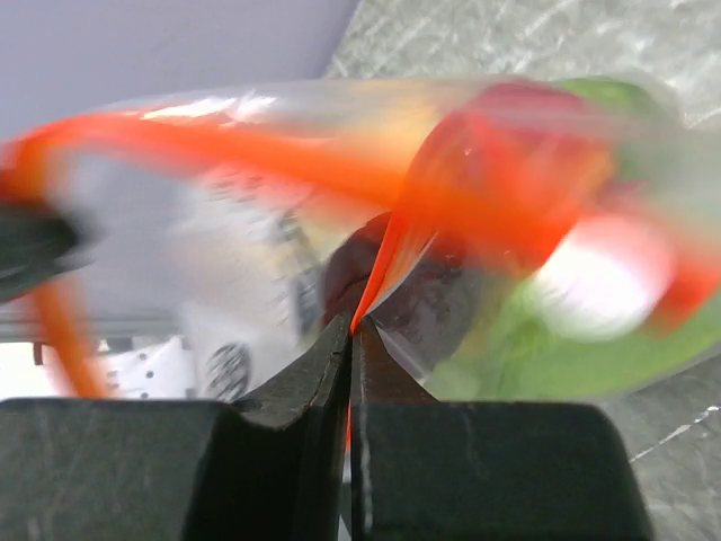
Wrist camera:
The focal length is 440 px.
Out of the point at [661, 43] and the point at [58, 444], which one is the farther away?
The point at [661, 43].
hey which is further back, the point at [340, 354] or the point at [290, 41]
The point at [290, 41].
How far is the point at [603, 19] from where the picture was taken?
30.7 cm.
